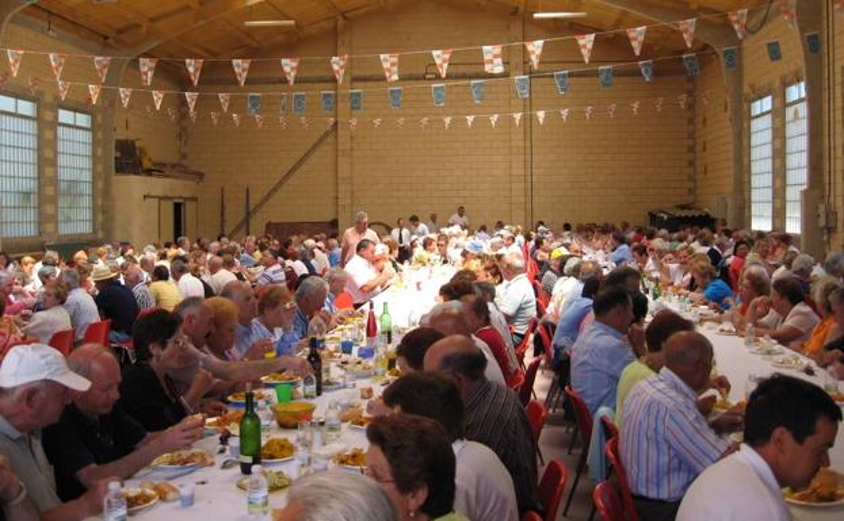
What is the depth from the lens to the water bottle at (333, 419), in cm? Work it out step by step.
Edge pixels: (333, 401), (333, 441)
Physical span across the line of sight ≈ 17.5 cm
Span in pixels = 441 − 401 = 40 px
Focal length ≈ 910 px
Depth = focal length × physical span ÷ span in pixels = 910 × 17.5 ÷ 40 = 398.1 cm
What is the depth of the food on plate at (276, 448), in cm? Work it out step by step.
Edge pixels: (261, 448), (295, 448)
Physical span across the line of sight ≈ 13.4 cm
Span in pixels = 295 − 261 = 34 px
Depth = focal length × physical span ÷ span in pixels = 910 × 13.4 ÷ 34 = 358.6 cm
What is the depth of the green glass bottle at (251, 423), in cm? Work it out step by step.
Edge pixels: (249, 383), (248, 475)
Physical span across the line of sight ≈ 35.3 cm
Span in pixels = √((249 − 248)² + (475 − 383)²) = 92 px
Depth = focal length × physical span ÷ span in pixels = 910 × 35.3 ÷ 92 = 349.2 cm
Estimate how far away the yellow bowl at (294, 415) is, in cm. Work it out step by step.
Edge pixels: (274, 415), (315, 408)
Physical span across the line of sight ≈ 18.9 cm
Span in pixels = √((315 − 274)² + (415 − 408)²) = 42 px
Depth = focal length × physical span ÷ span in pixels = 910 × 18.9 ÷ 42 = 409.5 cm
